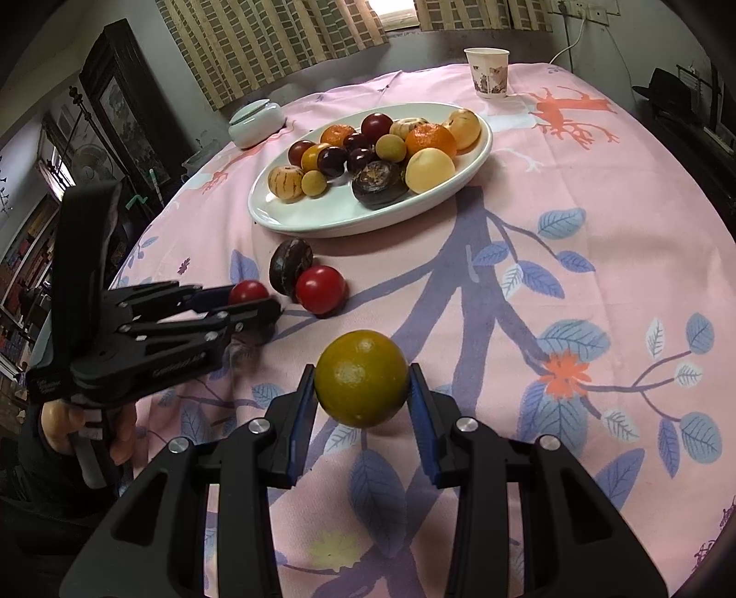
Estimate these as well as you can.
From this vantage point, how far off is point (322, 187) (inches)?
10 inches
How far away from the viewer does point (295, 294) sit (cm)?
19 centimeters
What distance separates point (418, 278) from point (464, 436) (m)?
0.12 meters
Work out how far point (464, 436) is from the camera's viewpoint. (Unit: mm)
70 millimeters
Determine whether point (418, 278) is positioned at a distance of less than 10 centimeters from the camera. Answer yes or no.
no
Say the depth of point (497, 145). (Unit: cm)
23 centimeters
